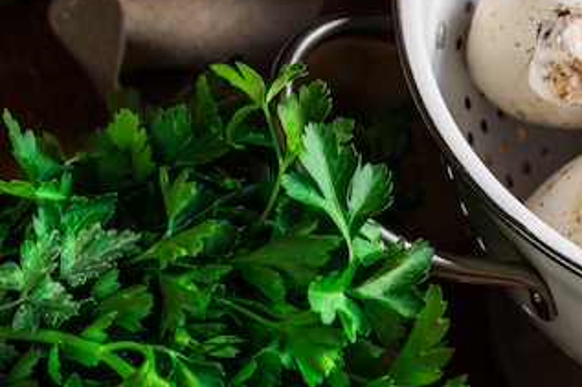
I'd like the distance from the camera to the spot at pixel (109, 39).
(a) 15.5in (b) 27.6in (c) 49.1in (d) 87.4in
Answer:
(b) 27.6in
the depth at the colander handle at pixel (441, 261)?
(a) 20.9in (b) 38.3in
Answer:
(a) 20.9in
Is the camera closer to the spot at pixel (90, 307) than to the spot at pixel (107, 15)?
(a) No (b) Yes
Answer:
(b) Yes
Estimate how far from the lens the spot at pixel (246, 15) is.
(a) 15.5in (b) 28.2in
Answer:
(b) 28.2in
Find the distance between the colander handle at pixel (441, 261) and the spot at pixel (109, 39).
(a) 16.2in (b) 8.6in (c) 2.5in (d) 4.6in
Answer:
(b) 8.6in
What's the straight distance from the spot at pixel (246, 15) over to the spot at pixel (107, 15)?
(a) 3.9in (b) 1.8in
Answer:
(b) 1.8in
